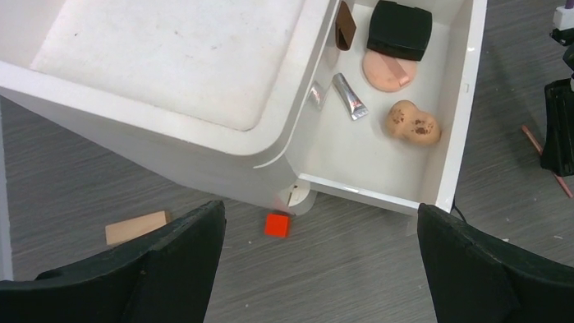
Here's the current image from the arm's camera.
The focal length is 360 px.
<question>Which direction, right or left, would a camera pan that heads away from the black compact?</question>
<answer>left</answer>
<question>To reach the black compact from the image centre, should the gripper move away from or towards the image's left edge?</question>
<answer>away from</answer>
